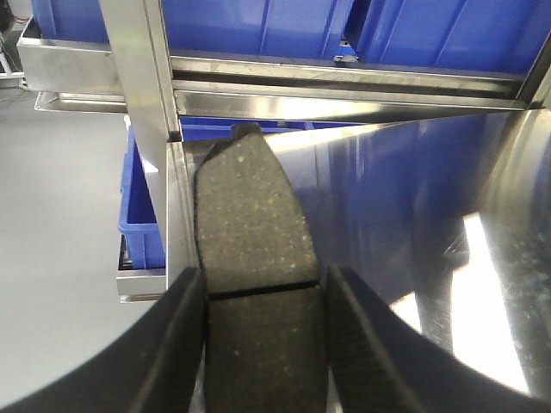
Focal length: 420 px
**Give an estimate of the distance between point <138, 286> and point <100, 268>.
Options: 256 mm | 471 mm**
471 mm

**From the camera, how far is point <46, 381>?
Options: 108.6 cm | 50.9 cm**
108.6 cm

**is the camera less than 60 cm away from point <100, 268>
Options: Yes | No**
No

